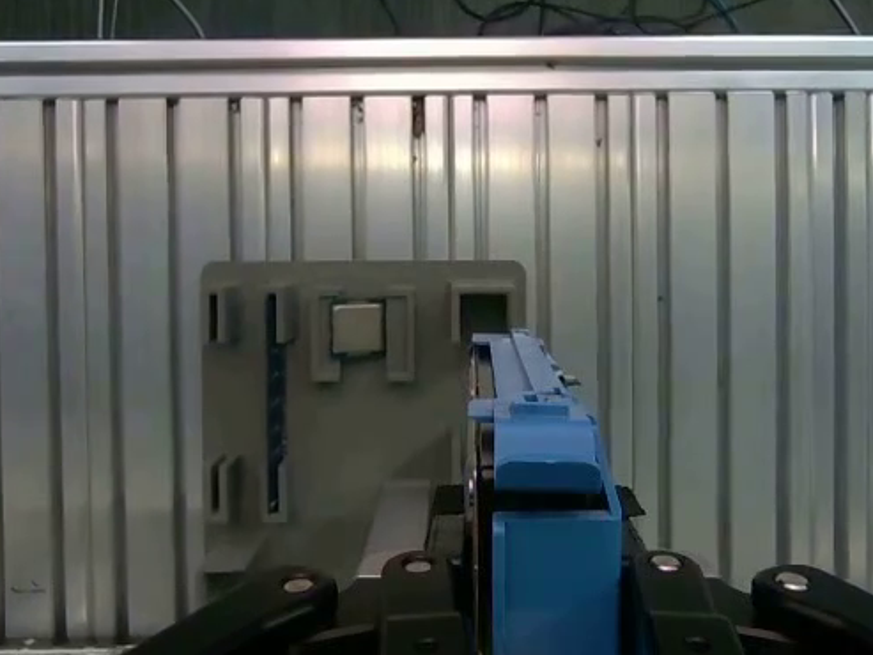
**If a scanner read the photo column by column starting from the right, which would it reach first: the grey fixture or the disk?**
the disk

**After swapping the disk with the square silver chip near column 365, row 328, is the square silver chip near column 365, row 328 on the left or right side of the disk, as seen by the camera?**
right

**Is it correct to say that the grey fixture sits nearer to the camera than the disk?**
no

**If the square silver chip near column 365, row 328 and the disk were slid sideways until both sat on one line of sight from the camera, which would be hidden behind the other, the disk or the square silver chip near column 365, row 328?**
the square silver chip

